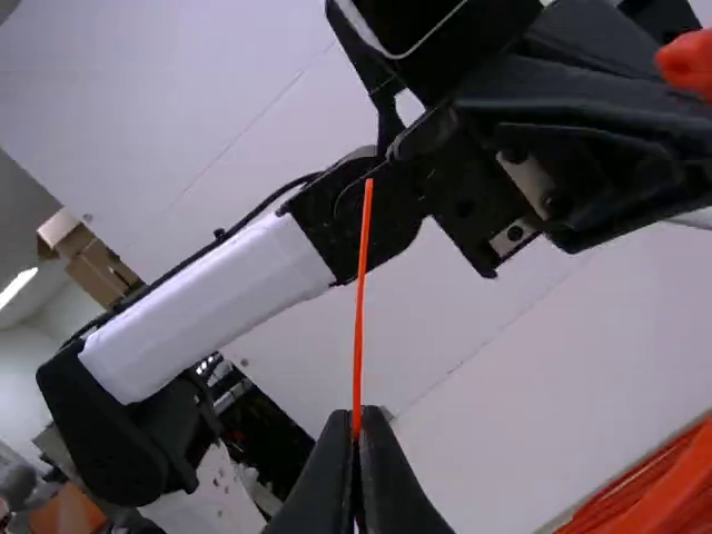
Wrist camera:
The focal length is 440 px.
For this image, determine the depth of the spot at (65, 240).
Approximately 276.6 cm
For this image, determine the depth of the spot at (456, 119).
Approximately 13.5 cm
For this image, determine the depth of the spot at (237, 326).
Approximately 27.0 cm
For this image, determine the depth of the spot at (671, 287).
Approximately 63.0 cm
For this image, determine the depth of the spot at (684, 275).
Approximately 63.1 cm
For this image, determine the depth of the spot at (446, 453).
Approximately 70.6 cm
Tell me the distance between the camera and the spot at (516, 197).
Approximately 15.6 cm
